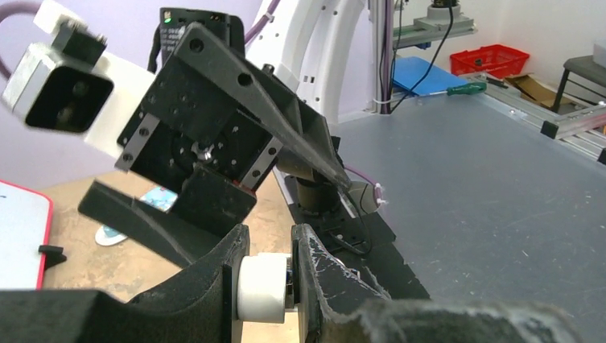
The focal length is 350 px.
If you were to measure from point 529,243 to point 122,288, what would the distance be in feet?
1.826

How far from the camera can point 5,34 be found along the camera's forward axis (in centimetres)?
55.2

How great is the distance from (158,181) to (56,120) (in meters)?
0.070

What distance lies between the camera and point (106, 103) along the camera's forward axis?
214mm

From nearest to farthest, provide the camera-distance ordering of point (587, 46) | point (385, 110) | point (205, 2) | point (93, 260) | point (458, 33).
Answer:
1. point (93, 260)
2. point (205, 2)
3. point (385, 110)
4. point (458, 33)
5. point (587, 46)

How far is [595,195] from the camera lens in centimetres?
52.5

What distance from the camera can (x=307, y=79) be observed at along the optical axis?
0.447 m

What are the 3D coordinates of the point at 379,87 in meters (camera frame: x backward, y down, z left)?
(-0.790, -0.190, -0.173)

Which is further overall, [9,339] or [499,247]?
[499,247]

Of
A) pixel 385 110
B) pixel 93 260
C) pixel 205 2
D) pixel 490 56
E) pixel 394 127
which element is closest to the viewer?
pixel 93 260

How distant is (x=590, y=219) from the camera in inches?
19.21

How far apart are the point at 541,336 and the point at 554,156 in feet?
2.370

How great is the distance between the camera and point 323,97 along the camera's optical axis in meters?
0.443

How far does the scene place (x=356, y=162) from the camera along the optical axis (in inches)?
26.07

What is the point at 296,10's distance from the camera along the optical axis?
36.0 centimetres

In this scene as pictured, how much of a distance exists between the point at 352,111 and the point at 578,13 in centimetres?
238.8

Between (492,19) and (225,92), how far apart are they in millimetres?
3298

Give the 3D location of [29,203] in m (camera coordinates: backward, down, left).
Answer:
(-0.580, 0.055, 0.474)

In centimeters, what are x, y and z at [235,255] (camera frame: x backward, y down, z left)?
(-10.7, 2.6, 2.1)

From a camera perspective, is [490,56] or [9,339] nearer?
[9,339]

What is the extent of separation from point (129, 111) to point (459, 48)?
10.469 ft

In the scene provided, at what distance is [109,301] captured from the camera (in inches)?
1.49

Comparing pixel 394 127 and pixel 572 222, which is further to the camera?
pixel 394 127
